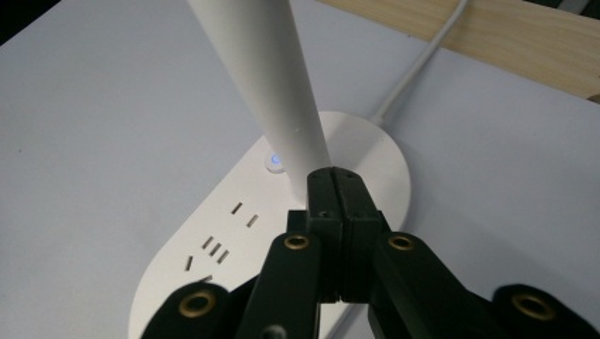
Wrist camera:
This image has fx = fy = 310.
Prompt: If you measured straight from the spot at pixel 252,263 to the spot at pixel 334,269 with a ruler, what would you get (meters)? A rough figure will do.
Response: 0.09m

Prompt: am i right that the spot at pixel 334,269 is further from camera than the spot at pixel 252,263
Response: no

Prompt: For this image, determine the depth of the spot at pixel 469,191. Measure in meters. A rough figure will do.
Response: 0.18m

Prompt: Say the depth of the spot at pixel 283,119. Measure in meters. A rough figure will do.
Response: 0.10m

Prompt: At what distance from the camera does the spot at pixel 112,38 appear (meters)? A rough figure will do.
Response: 0.33m

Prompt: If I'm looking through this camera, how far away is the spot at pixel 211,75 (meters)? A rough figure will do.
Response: 0.27m

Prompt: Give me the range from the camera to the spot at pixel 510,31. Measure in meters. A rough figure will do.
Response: 0.25m

